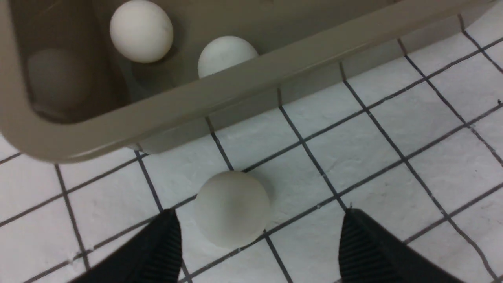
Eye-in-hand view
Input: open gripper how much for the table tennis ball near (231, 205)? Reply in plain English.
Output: The width of the table tennis ball near (231, 205) is 4 cm.
